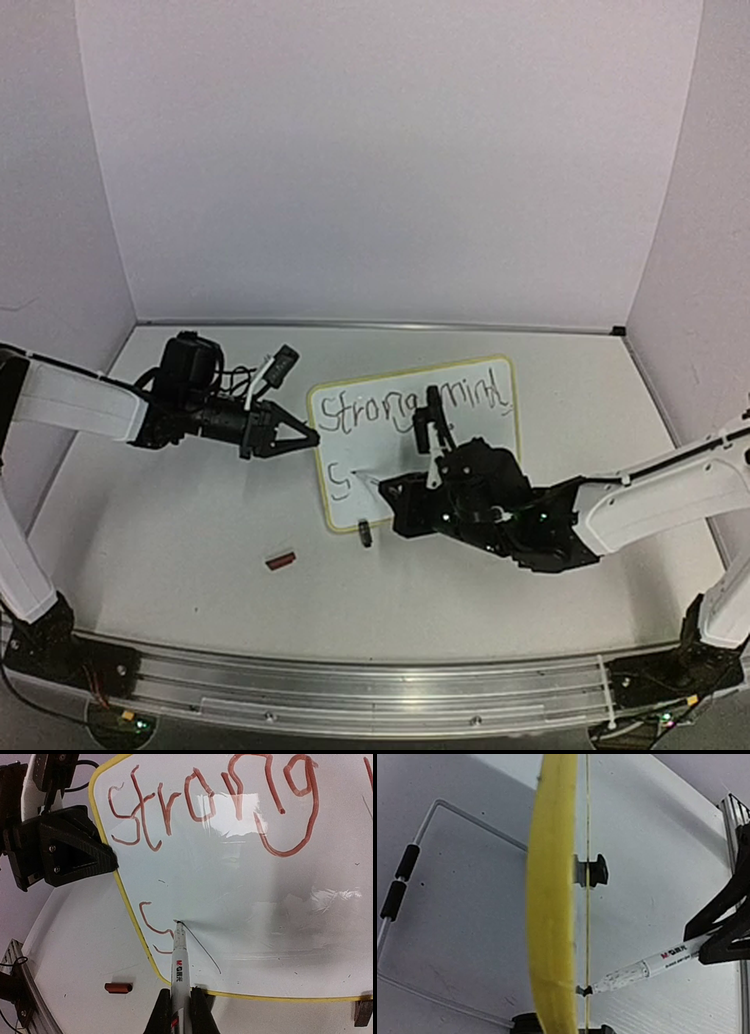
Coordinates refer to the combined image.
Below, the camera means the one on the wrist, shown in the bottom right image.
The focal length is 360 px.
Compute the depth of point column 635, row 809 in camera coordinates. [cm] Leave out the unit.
46.7
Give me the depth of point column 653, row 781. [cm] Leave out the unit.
55.2
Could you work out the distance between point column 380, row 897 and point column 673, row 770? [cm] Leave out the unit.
60.8
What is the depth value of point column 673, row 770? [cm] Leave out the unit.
66.3
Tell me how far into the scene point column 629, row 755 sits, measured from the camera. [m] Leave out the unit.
0.563
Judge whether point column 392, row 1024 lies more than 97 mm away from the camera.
yes
